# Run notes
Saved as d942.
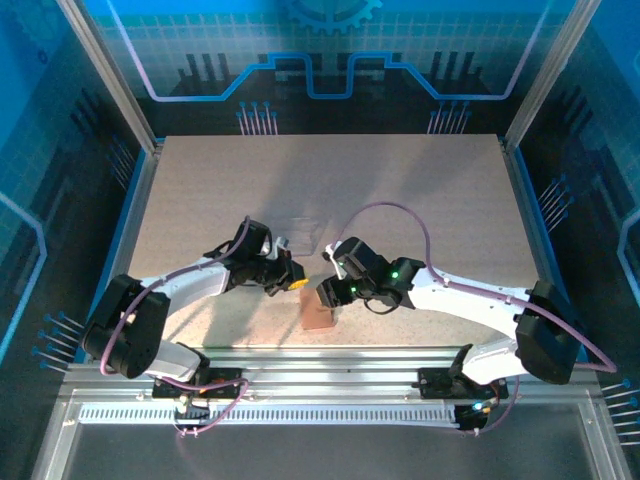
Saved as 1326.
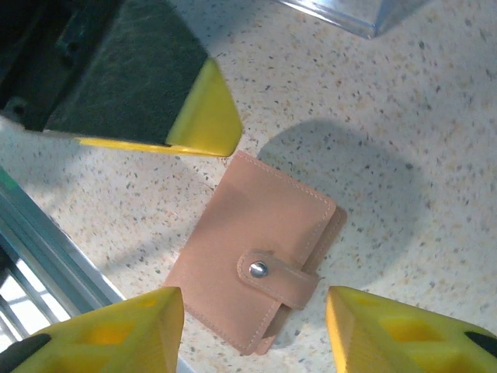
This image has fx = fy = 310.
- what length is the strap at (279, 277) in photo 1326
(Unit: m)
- A ruler laid along the strap at (279, 277) in photo 1326 would read about 0.045 m.
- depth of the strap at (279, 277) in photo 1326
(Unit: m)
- The range from the camera to the strap at (279, 277) in photo 1326 is 0.168 m.
